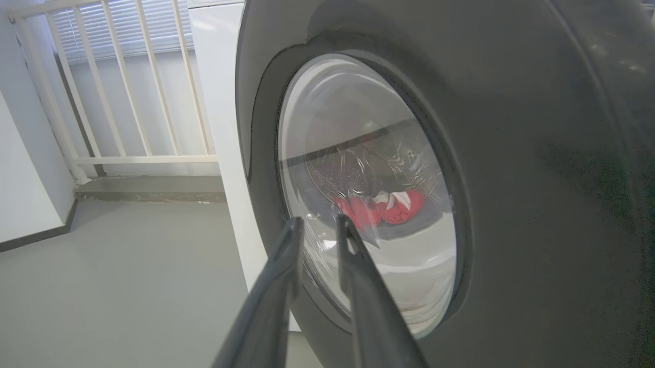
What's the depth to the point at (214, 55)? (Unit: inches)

about 14.4 in

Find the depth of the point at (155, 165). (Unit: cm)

about 130.0 cm

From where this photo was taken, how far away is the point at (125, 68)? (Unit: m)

about 1.085 m

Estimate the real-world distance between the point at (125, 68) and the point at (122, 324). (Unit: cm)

about 104.5 cm

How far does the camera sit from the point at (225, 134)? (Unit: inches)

about 16.1 in

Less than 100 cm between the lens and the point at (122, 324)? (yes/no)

yes

